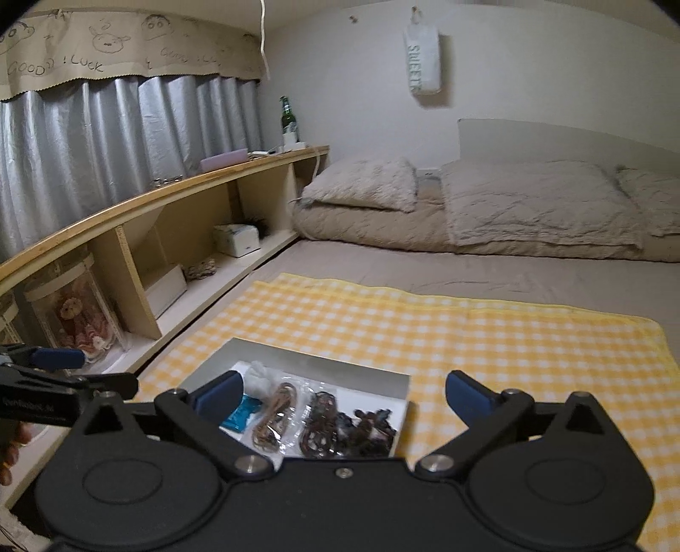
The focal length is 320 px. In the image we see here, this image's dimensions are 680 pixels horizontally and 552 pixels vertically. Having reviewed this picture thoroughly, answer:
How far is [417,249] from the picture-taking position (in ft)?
3.051

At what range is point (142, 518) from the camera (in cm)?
3.4

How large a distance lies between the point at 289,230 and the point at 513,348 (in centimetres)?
84.1

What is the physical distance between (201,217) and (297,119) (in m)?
0.659

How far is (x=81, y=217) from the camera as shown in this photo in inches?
24.39

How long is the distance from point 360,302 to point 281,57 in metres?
1.205

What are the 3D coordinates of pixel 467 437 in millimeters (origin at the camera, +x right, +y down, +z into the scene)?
(28, 33, 64)

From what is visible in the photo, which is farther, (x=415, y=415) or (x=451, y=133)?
(x=451, y=133)

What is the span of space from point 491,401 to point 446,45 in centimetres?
132.7

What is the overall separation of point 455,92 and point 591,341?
1019 mm

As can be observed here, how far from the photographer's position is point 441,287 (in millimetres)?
734

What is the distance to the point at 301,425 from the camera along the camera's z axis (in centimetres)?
40.6

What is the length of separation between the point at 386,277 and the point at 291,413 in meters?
0.469

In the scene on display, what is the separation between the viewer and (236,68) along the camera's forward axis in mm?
1013

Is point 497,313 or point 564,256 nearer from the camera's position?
point 497,313

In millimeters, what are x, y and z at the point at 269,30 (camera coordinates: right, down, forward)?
(-358, -1217, 1047)

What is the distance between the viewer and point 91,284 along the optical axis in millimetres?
445

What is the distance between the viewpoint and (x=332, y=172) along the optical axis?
104.1cm

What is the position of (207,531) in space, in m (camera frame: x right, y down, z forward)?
(-0.022, 0.038, 0.036)

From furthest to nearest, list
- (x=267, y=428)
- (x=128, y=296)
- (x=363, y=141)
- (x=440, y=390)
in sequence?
1. (x=363, y=141)
2. (x=128, y=296)
3. (x=440, y=390)
4. (x=267, y=428)

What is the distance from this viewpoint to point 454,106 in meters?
1.025

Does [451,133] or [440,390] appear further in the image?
[451,133]

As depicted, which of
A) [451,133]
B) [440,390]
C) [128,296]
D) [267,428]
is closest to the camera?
[267,428]
